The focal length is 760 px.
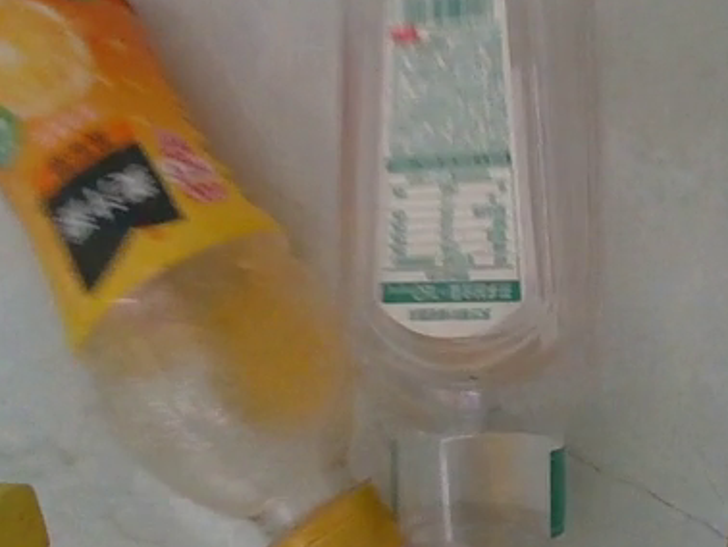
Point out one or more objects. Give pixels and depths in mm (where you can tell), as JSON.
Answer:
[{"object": "orange-yellow bottle", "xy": [135, 257], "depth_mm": 175}, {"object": "clear bottle", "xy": [467, 218]}]

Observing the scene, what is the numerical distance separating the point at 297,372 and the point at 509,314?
0.204 ft

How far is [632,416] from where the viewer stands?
0.647ft

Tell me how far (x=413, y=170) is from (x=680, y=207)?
0.272 feet

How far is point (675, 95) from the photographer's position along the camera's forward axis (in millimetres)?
201

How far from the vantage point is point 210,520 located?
0.749 feet

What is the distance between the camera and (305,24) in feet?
0.771

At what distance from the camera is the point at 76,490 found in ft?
0.798

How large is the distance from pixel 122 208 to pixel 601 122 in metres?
0.128

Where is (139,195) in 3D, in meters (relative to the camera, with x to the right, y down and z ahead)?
(-0.054, -0.019, 0.181)

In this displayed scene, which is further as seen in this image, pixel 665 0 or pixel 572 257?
pixel 665 0

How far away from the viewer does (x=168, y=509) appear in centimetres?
23.3

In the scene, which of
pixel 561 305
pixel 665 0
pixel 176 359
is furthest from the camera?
pixel 665 0

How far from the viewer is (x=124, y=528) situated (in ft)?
0.777

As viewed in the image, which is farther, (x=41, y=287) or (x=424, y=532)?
(x=41, y=287)

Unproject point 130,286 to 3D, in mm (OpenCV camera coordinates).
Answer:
(-53, 3, 174)

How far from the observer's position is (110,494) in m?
0.239

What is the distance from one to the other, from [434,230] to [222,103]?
0.370ft
